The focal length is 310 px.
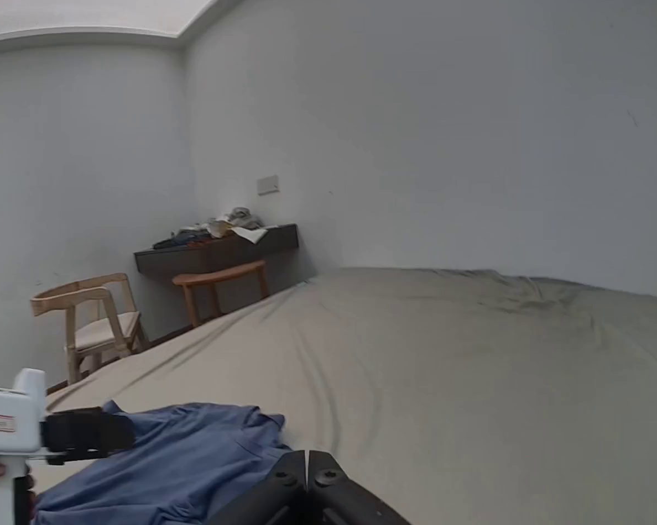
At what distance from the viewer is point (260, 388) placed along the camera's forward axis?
56.3cm

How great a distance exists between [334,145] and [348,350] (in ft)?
3.715

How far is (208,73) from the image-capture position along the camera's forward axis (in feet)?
6.340

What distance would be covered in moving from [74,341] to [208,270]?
684 mm

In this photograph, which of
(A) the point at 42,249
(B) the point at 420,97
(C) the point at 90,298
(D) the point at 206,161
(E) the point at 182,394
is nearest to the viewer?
(E) the point at 182,394

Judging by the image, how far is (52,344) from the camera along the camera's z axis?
55.33 inches

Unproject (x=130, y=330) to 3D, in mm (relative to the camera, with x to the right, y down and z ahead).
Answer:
(-912, 284, 1235)

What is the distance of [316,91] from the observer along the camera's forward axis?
149.2 cm

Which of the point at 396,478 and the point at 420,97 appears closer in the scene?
the point at 396,478

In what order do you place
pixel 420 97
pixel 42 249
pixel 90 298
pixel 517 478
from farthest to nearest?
pixel 42 249
pixel 420 97
pixel 90 298
pixel 517 478

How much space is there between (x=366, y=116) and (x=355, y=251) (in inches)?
26.02

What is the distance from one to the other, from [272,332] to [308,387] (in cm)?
31.1

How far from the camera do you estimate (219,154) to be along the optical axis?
6.618 feet

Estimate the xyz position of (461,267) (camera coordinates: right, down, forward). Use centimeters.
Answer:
(56.4, 0.8, 126.6)

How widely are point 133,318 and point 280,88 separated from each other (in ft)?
4.848

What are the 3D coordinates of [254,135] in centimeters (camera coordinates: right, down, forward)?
(-43.8, -78.6, 180.6)

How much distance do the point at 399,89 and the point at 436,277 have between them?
83.1cm

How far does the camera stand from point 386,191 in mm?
1406

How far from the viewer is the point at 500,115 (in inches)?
40.73

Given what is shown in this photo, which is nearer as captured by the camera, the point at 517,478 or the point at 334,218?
the point at 517,478

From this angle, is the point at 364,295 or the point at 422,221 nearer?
the point at 364,295

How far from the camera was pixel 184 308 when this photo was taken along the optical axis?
2.161 metres

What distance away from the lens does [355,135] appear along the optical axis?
1.429 m
